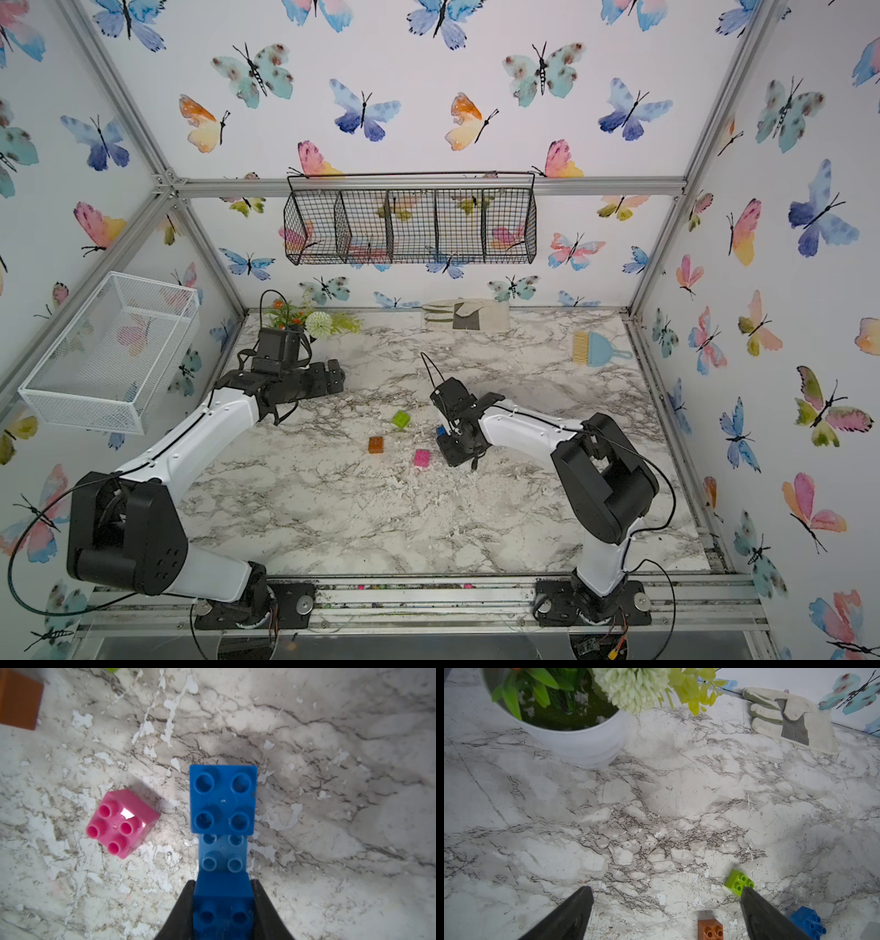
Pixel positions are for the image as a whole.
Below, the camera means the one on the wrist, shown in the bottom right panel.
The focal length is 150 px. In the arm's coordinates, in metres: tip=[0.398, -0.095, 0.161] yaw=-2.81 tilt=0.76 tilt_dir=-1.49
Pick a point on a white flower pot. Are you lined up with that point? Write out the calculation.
White flower pot: at (576, 746)
Spot straight below the gripper: (642, 867)
Gap right in the picture: about -0.079 m
Gap up in the picture: about 0.118 m
Picture right, in the arm's axes = (cos(yaw), sin(yaw)) = (cos(-2.81), sin(-2.81)) = (-0.946, -0.326)
Picture up, in the arm's axes = (-sin(yaw), cos(yaw)) = (0.326, -0.946)
Move = gap right * picture right + gap up * picture up = -0.079 * (-0.946, -0.326) + 0.118 * (0.326, -0.946) = (0.113, -0.086) m
Target = tip + move = (0.398, -0.095) + (0.113, -0.086) = (0.511, -0.181) m
Length of the move = sqrt(0.113^2 + (-0.086)^2) = 0.142 m
Lined up (within 0.02 m)? 0.142 >= 0.02, so no
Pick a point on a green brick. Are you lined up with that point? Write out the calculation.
Green brick: at (738, 882)
Spot straight below the gripper: (642, 867)
Gap right in the picture: about 0.150 m
Gap up in the picture: about -0.021 m
Picture right, in the arm's axes = (cos(yaw), sin(yaw)) = (cos(-2.81), sin(-2.81)) = (-0.946, -0.326)
Picture up, in the arm's axes = (-sin(yaw), cos(yaw)) = (0.326, -0.946)
Move = gap right * picture right + gap up * picture up = 0.150 * (-0.946, -0.326) + (-0.021) * (0.326, -0.946) = (-0.149, -0.029) m
Target = tip + move = (0.398, -0.095) + (-0.149, -0.029) = (0.249, -0.124) m
Length of the move = sqrt((-0.149)^2 + (-0.029)^2) = 0.152 m
Lined up (within 0.02 m)? 0.152 >= 0.02, so no
